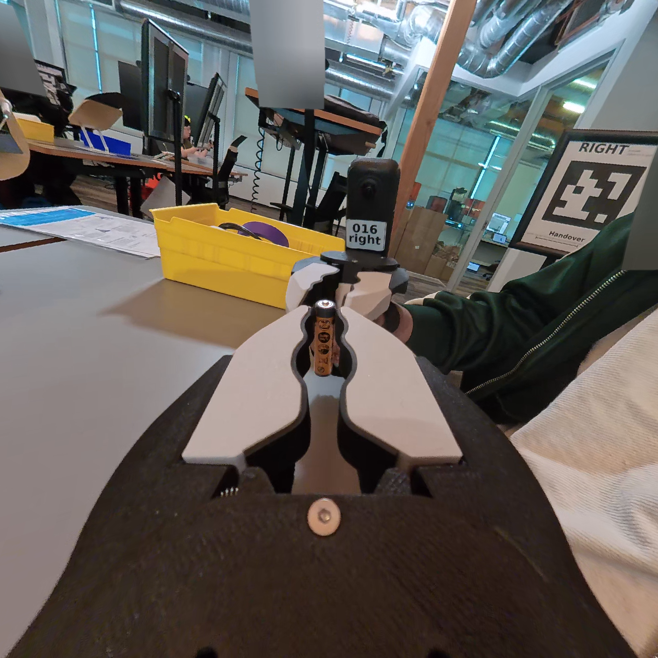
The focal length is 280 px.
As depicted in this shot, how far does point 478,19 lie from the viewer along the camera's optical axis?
232.2 cm

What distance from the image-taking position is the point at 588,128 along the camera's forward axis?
7.459ft

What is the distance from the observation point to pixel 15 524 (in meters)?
0.145

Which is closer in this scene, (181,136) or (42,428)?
(42,428)

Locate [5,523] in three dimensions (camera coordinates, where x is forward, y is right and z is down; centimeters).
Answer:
(14.4, -16.9, 10.1)

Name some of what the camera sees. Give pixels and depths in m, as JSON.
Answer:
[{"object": "yellow bin", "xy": [220, 256], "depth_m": 0.410}, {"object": "black-and-orange battery", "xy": [323, 338], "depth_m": 0.143}, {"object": "grey table", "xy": [89, 338], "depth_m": 0.279}]

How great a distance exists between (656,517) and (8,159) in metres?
0.613

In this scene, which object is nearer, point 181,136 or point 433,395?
point 433,395

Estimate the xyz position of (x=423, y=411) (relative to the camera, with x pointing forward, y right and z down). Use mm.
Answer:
(75, 26, 22)

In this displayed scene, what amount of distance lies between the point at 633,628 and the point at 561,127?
17.298 feet

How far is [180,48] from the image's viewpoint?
1020mm

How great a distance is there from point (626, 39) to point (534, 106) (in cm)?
104.7

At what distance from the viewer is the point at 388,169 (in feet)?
0.745

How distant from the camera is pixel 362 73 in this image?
4851 mm

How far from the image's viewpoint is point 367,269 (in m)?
0.236

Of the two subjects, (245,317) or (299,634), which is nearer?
(299,634)

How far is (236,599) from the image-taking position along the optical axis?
0.134 ft

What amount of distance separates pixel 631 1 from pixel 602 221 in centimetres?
308.6
